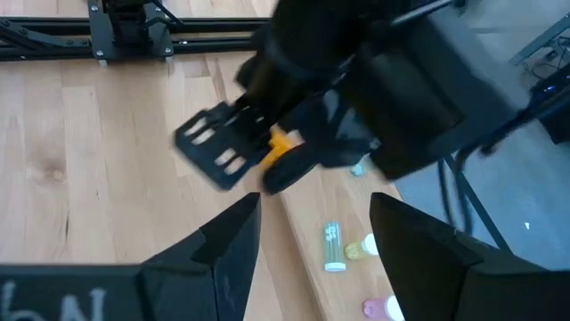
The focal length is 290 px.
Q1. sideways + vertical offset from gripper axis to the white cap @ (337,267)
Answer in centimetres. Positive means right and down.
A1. 6.0, 22.3

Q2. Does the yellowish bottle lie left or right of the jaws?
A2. right

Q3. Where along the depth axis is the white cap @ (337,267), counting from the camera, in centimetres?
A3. 39.0

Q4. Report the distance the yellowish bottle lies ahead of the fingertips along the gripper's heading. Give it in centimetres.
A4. 24.1

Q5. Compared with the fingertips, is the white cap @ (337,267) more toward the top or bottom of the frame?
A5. bottom

